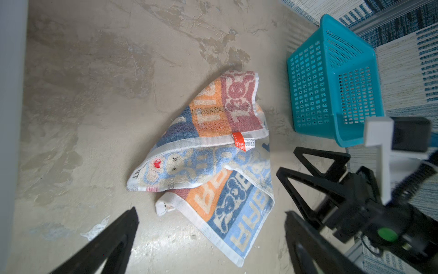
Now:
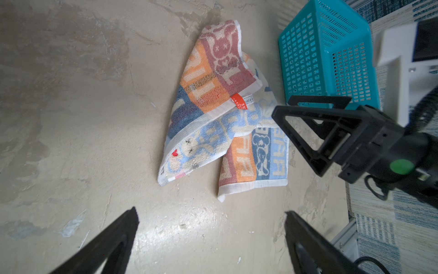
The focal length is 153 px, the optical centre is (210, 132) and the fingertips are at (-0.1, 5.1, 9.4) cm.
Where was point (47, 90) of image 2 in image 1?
[84, 106]
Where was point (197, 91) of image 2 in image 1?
[202, 117]
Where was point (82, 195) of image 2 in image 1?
[107, 202]
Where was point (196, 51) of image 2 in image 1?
[213, 84]
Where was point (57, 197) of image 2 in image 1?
[86, 202]
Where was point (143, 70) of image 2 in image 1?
[165, 89]
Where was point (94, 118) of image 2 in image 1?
[121, 131]
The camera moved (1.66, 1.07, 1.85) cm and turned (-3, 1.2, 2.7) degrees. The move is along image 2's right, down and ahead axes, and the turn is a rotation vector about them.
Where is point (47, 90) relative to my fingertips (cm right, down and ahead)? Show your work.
In image 1: (84, 106)
Lens distortion: small
Without the rotation = (84, 106) rotated by (3, -1.2, -2.7) degrees = (76, 103)
Parallax in x = 76 - 47 = 29 px
Pixels from centre = 76 - 210 = -134 px
Depth = (focal length * move right - pixels from centre * move ahead) / parallax = (153 * 1.66 - (-134) * 1.85) / 29 = (253.98 - (-247.9)) / 29 = 501.88 / 29 = 17.3 cm
Right of the camera ~ -18.5 cm
Down from the camera ~ -4.5 cm
From the fingertips = (right, down, depth) - fingertips = (-18.5, -4.5, 17.3) - (-0.1, 5.1, 9.4) = (-18.4, -9.6, 7.9) cm
Between the fingers? no
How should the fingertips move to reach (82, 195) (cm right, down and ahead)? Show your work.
In image 1: (107, 202)
Lens distortion: small
Without the rotation = (107, 202) rotated by (3, -1.2, -2.7) degrees = (108, 198)
Parallax in x = 108 - 82 = 26 px
Pixels from centre = 108 - 210 = -102 px
Depth = (focal length * move right - pixels from centre * move ahead) / parallax = (153 * 1.66 - (-102) * 1.85) / 26 = (253.98 - (-188.7)) / 26 = 442.68 / 26 = 17.0 cm
Right of the camera ~ -14.1 cm
Down from the camera ~ 6.6 cm
From the fingertips = (right, down, depth) - fingertips = (-14.1, 6.6, 17.0) - (-0.1, 5.1, 9.4) = (-14.0, 1.5, 7.6) cm
Between the fingers? no
